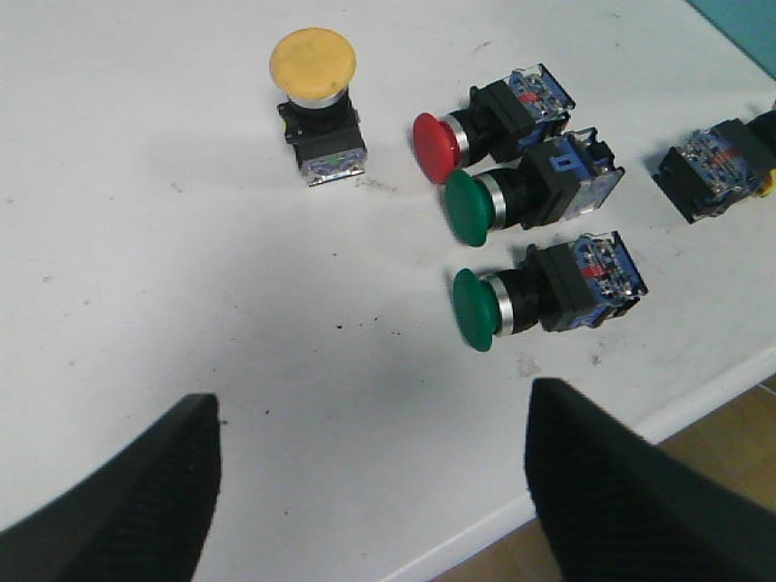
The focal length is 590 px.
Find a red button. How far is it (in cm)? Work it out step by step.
Position in the image: (438, 152)
Edges: (424, 112), (446, 180)
Size in pixels = √((446 - 424)² + (180 - 112)²) = 71 px
Real size ≈ 3.5 cm
Depth = focal length × real size / size in pixels = 590 × 3.5 / 71 = 29.1 cm
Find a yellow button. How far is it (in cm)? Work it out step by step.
Position in the image: (313, 61)
Edges: (270, 64), (354, 64)
Size in pixels = 354 - 270 = 84 px
Real size ≈ 3.5 cm
Depth = focal length × real size / size in pixels = 590 × 3.5 / 84 = 24.6 cm
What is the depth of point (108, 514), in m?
0.072
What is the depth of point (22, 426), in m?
0.263
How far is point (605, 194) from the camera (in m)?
0.294
